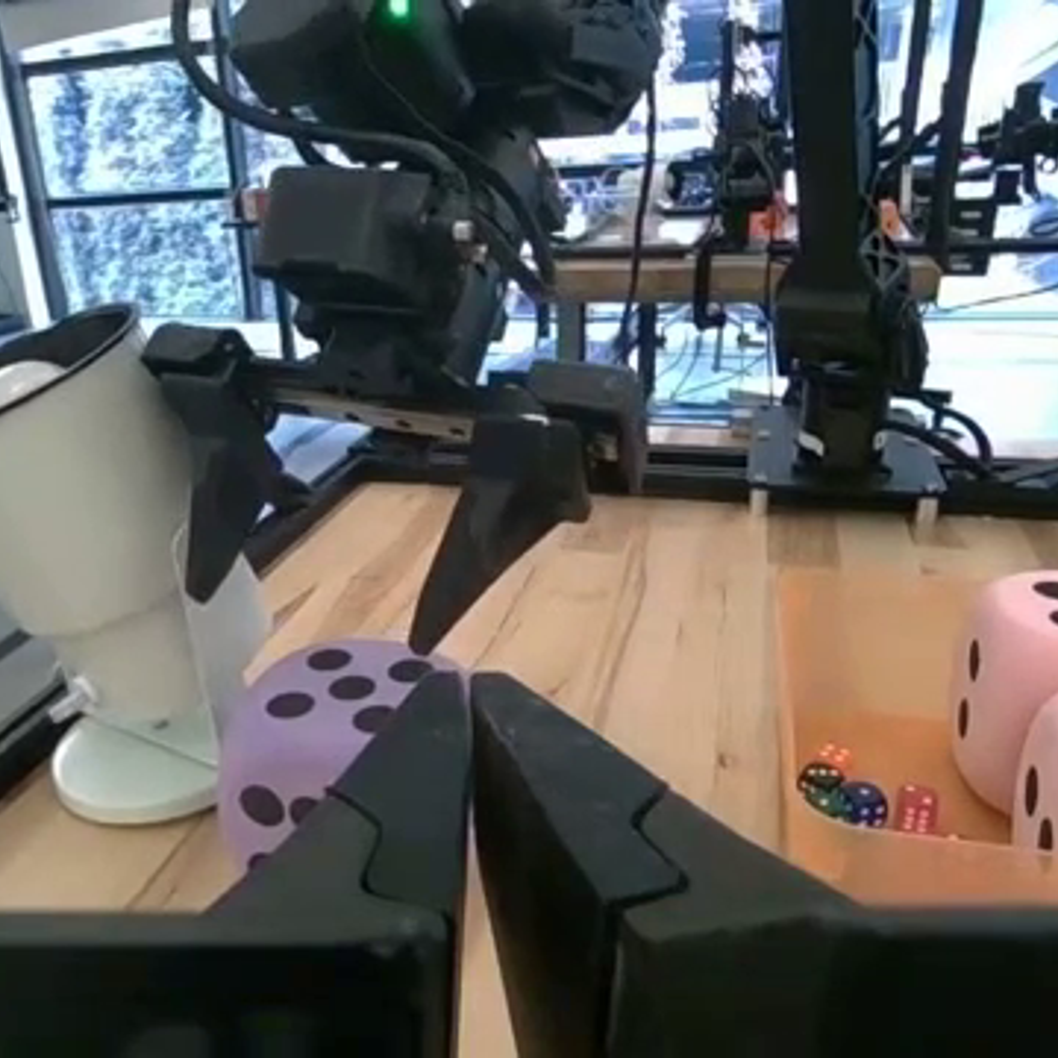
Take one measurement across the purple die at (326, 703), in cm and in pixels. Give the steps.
Actual span ~ 8.6 cm
Opposite edges: (222, 807), (389, 642)
Span in pixels = sqrt((389 - 222)**2 + (807 - 642)**2) = 235 px
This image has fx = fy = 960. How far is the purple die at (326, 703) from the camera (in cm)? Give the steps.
Distance from the camera = focal length * actual span / span in pixels = 960 * 8.6 / 235 = 35.1 cm
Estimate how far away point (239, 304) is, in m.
5.100
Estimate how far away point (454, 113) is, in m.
0.329
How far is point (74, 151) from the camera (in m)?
5.064
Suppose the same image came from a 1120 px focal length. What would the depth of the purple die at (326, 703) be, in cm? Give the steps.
Distance from the camera = focal length * actual span / span in pixels = 1120 * 8.6 / 235 = 41.0 cm
